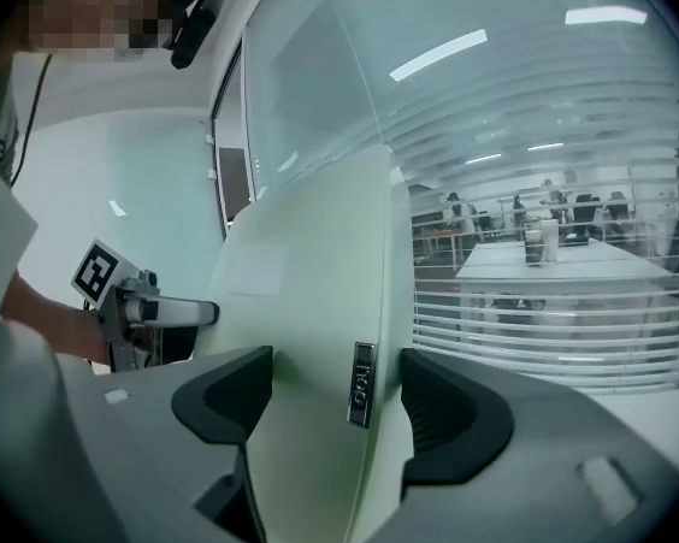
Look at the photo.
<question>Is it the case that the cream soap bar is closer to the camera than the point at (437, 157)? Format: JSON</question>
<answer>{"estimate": null}</answer>
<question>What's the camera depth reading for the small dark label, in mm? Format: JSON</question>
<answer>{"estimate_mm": 70}</answer>
